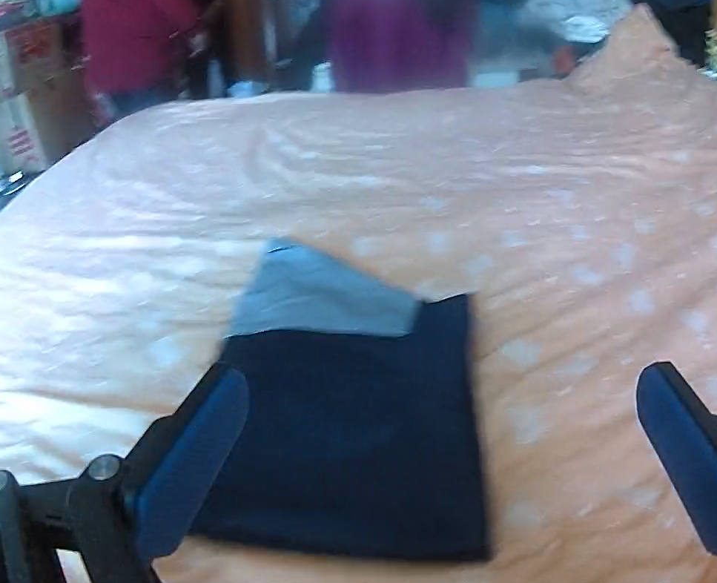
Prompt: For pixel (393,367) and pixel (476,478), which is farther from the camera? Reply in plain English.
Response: Pixel (393,367) is deeper.

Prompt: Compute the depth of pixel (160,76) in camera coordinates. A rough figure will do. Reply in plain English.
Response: 163cm.

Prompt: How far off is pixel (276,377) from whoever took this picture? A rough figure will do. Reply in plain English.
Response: The depth is 43cm.

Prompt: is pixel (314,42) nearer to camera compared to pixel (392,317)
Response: no

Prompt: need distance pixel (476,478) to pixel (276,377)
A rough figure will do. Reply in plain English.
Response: Around 21cm, point to point.

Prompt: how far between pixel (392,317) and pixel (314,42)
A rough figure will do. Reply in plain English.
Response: My estimate is 153cm.

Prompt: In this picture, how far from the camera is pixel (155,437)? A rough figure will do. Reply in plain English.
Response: Maybe 9cm.

